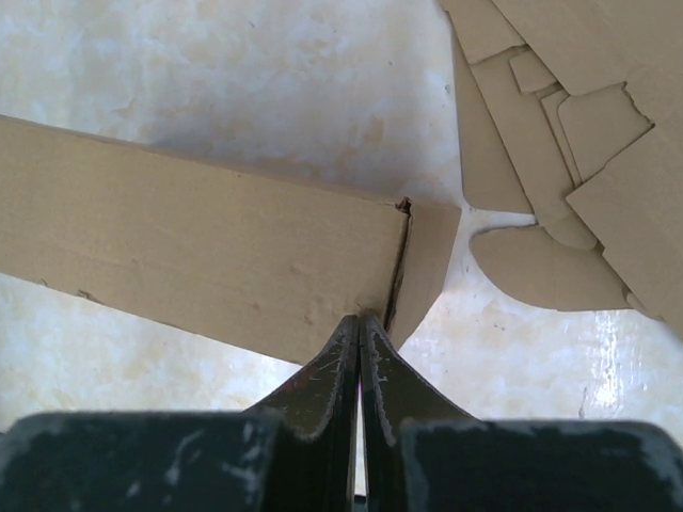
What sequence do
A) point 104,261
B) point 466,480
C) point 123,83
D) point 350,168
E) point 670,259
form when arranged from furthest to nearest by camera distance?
point 123,83 → point 350,168 → point 670,259 → point 104,261 → point 466,480

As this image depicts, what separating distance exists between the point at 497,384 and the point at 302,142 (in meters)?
0.224

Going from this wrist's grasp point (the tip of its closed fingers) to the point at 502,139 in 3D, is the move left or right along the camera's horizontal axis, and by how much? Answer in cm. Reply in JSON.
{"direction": "right", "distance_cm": 9.7}

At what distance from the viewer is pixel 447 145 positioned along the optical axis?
31.1 centimetres

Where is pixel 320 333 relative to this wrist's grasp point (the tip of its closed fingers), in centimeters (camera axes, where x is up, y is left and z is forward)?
(-0.4, 1.3, 0.5)

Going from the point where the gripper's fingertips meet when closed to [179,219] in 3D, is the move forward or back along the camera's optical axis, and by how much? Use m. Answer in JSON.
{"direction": "forward", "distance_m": 0.020}

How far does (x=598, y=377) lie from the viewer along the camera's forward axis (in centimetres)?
29.2

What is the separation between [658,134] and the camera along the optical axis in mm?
253

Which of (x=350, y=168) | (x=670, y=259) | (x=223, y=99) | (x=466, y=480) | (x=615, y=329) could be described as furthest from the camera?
(x=223, y=99)

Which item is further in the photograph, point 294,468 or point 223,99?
point 223,99

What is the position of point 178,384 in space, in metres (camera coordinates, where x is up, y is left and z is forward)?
(-0.110, 0.139, 0.404)

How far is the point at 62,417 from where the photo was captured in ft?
0.113

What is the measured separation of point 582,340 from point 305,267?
22.7cm

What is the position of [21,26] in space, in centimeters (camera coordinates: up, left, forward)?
(20.2, 28.0, 42.2)

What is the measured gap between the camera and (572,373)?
297 mm

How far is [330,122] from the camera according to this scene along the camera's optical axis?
33.7cm

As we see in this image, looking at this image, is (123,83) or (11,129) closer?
(11,129)

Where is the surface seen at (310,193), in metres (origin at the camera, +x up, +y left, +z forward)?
(0.020, 0.010, 0.153)

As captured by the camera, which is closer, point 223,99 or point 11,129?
point 11,129

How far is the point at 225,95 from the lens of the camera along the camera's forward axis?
363 millimetres

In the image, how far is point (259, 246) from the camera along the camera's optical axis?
0.522ft

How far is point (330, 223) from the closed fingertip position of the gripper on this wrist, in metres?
0.034

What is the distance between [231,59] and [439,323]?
0.832ft

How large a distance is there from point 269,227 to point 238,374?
0.256 meters

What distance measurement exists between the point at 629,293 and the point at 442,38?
0.666 feet

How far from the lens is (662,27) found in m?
0.247

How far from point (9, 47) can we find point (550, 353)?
0.519 meters
